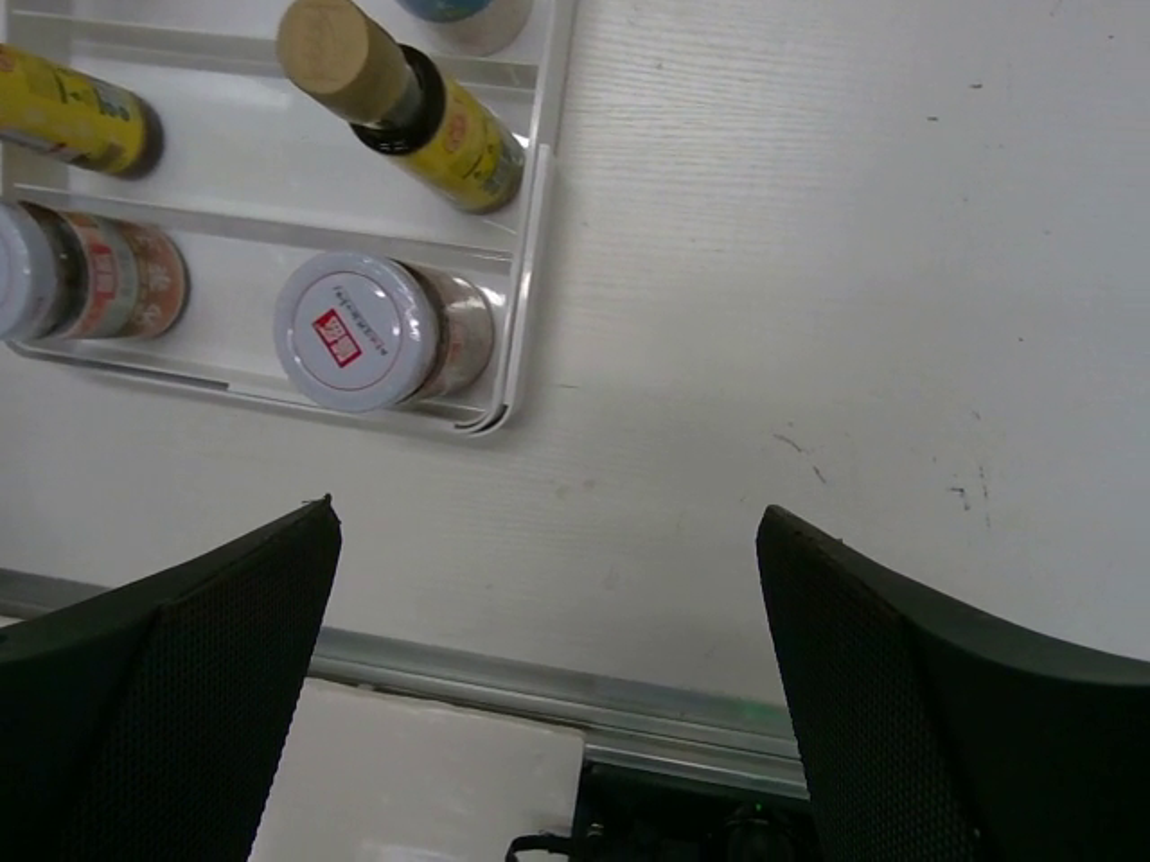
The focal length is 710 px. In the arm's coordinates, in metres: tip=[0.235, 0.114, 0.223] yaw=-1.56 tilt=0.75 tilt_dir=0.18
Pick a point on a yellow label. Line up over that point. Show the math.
Yellow label: pixel (65, 115)
Where the gripper would land: (627, 414)
Error right in the image: about -0.247 m
Error up in the image: about 0.134 m
Image right, in the arm's axes = (cos(yaw), sin(yaw)) = (cos(-1.56), sin(-1.56)) = (0.011, -1.000)
Image up, in the arm's axes = (-sin(yaw), cos(yaw)) = (1.000, 0.011)
Move = error right * image right + error up * image up = -0.247 * (0.011, -1.000) + 0.134 * (1.000, 0.011) = (0.131, 0.248) m
Target = tip + move = (0.235, 0.114) + (0.131, 0.248) = (0.366, 0.362) m
Length of the move = sqrt(0.131^2 + 0.248^2) = 0.280 m
Lined up before moving (within 0.02 m)? 0.280 >= 0.02, so no
